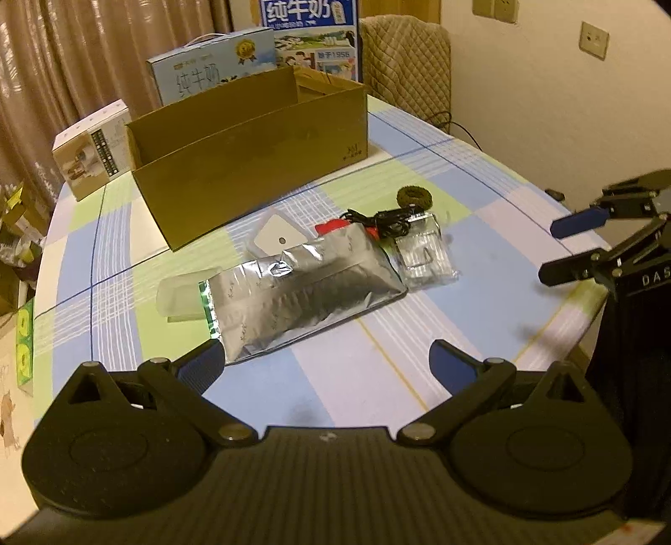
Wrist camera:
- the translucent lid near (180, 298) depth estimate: 29.9 cm.
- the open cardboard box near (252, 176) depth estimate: 38.3 cm.
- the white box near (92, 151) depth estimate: 45.8 cm.
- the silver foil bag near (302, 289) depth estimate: 27.3 cm.
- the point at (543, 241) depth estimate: 34.9 cm.
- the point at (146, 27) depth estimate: 92.1 cm.
